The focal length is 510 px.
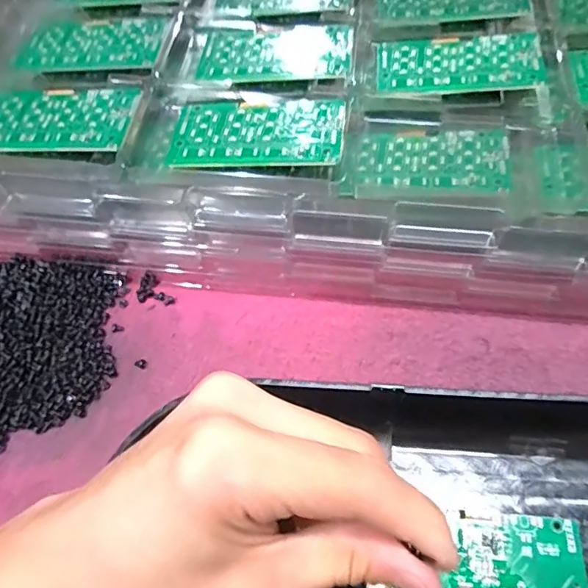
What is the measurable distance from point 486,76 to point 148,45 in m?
0.206

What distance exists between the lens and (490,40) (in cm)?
30.8

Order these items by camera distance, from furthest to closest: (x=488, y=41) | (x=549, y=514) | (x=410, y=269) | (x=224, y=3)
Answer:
1. (x=224, y=3)
2. (x=488, y=41)
3. (x=410, y=269)
4. (x=549, y=514)

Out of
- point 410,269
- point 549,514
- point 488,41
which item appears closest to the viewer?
point 549,514

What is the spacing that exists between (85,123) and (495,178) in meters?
0.228

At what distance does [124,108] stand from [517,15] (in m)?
0.249

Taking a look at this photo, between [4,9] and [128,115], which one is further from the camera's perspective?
[4,9]

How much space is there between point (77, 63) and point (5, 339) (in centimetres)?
17.6

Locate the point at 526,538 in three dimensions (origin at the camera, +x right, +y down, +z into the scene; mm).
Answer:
(105, 111, 229)

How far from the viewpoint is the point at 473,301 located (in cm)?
29.8

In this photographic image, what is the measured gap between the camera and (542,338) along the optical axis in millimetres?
286

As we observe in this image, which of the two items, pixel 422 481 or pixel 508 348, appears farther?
pixel 508 348

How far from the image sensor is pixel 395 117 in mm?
292

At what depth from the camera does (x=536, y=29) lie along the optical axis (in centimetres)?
30.9

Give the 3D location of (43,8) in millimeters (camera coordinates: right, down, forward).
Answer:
(-178, -203, 359)

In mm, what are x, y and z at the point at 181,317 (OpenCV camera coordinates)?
(-67, 14, 302)

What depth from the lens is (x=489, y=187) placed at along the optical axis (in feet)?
0.882

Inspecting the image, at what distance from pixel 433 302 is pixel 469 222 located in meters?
0.056

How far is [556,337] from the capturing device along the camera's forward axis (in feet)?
0.939

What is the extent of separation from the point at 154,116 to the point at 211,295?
109 millimetres

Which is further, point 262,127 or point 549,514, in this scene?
point 262,127

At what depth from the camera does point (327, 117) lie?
10.91 inches

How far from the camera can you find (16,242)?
0.331m
